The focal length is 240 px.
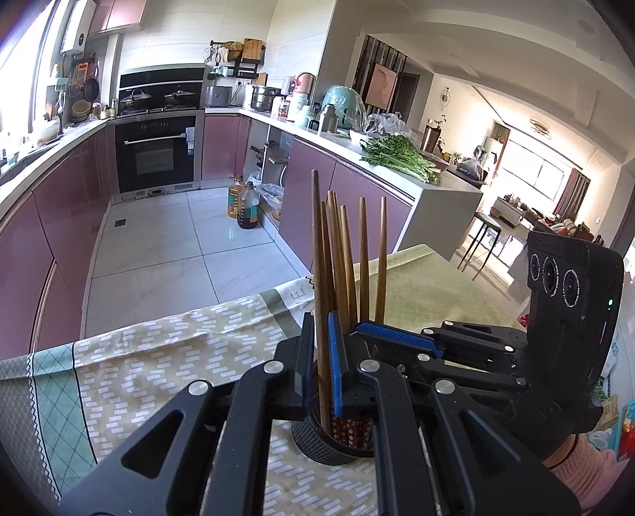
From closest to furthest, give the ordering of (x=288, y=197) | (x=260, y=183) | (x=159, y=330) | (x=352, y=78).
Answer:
(x=159, y=330) < (x=288, y=197) < (x=260, y=183) < (x=352, y=78)

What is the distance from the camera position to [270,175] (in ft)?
5.338

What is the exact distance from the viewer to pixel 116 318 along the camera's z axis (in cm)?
88.3

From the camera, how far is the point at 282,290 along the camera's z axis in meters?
0.321

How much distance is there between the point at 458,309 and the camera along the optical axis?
0.368 meters

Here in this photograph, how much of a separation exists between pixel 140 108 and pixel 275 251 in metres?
1.772

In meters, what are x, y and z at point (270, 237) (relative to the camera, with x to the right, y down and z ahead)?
(-0.346, -0.138, 1.695)

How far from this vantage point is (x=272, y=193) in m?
1.564

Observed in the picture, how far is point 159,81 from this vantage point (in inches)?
56.16

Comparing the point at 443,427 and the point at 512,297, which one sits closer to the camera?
the point at 443,427

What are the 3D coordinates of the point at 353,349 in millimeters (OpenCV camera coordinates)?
(14, 37, 92)

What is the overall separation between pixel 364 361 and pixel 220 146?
2285mm

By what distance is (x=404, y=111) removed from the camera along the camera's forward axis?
353.8 centimetres

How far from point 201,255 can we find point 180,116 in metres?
1.230

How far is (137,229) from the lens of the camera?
1419 mm

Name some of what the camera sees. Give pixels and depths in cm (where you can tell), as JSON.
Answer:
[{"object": "black mesh holder", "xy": [317, 445]}, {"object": "patterned tablecloth", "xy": [158, 357], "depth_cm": 20.2}, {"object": "tall dark chopstick", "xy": [317, 238], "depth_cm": 14.2}, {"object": "tiled floor", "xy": [166, 246], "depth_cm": 137.9}]

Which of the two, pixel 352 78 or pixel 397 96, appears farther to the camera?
pixel 397 96

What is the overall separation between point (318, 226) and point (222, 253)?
1.444m
